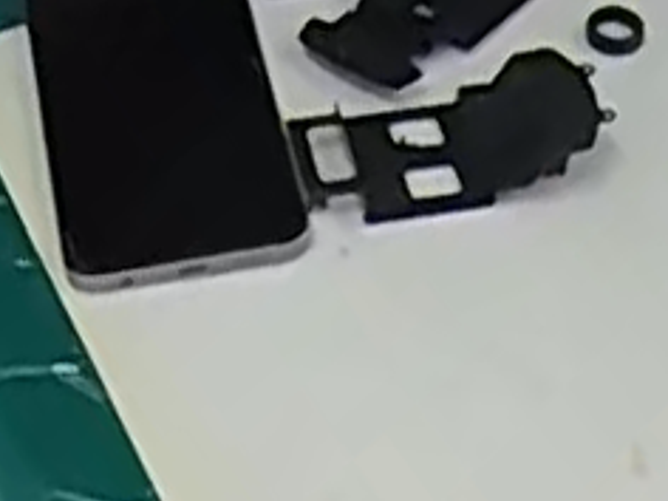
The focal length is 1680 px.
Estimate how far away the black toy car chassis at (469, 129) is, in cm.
52.7
